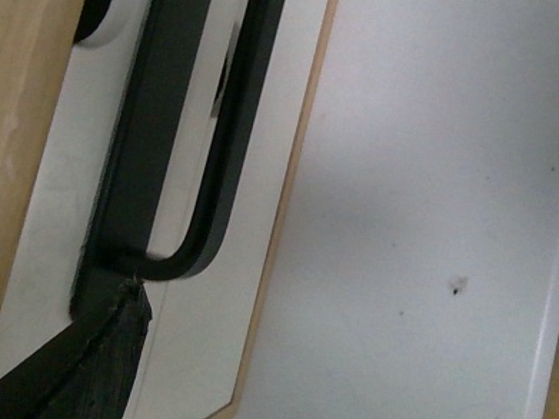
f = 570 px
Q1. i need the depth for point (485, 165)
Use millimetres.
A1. 302

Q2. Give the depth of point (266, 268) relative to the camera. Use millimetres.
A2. 328

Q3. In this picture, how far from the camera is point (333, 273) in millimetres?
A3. 326

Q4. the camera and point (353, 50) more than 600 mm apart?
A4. no

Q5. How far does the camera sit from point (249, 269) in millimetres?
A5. 301

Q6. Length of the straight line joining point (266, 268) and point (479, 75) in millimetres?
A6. 161

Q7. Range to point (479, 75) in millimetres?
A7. 305

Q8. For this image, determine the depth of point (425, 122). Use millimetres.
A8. 313

